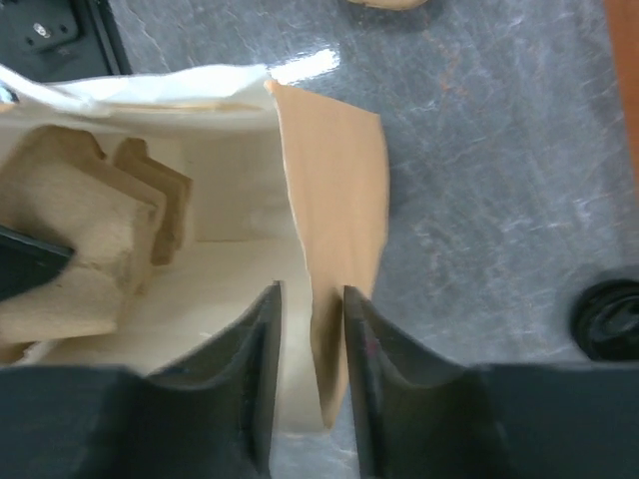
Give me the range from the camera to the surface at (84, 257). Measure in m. 0.154 metres
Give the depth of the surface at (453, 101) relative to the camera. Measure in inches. 14.6 inches
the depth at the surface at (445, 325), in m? 0.419 metres
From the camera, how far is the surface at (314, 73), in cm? 38.0 centimetres
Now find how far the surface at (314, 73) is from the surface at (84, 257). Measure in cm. 29.6 centimetres
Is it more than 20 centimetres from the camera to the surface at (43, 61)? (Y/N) Y
